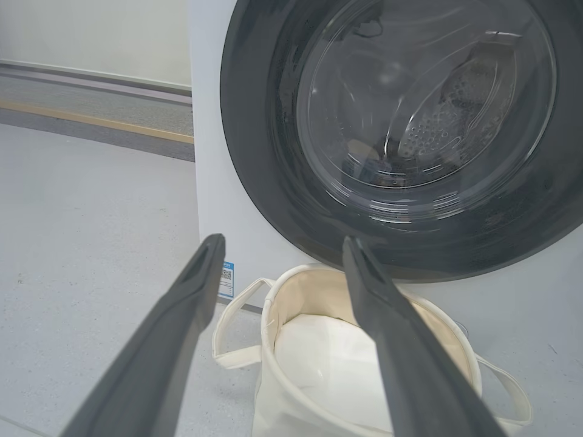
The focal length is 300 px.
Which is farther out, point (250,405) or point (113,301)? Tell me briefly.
Point (113,301), it's more distant.
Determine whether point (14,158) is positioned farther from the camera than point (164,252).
yes
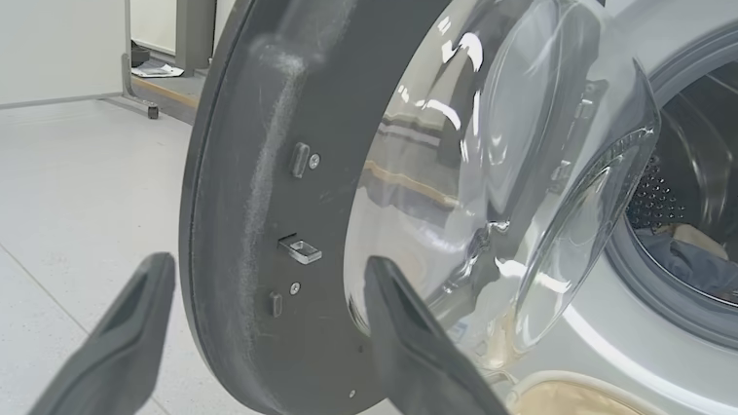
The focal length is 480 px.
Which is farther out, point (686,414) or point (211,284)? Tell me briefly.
Point (686,414), it's more distant.
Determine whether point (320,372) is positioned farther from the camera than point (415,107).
yes
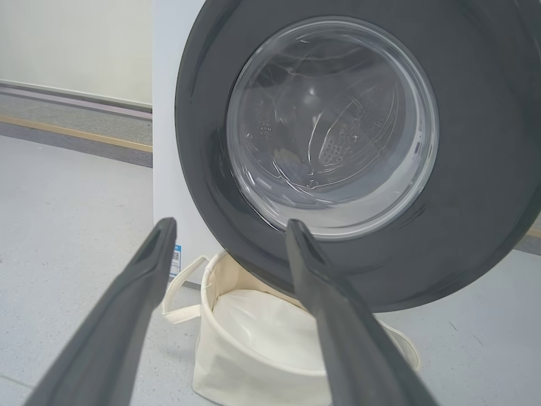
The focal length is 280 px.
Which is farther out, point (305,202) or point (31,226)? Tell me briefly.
Point (31,226), it's more distant.
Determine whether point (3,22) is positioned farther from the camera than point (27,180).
yes
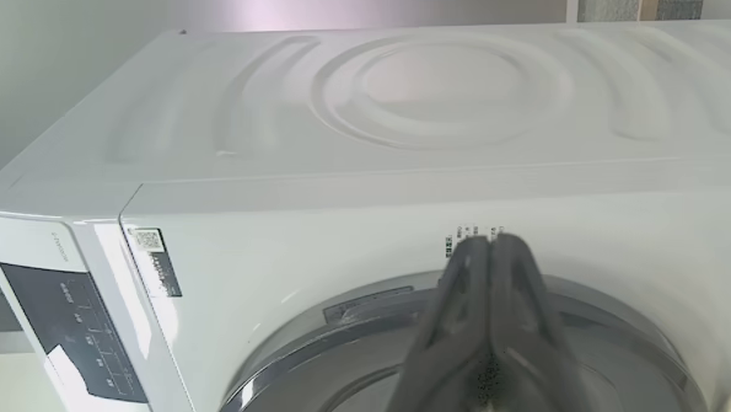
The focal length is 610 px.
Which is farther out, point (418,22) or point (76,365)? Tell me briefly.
Point (418,22), it's more distant.
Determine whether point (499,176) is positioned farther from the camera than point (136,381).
no
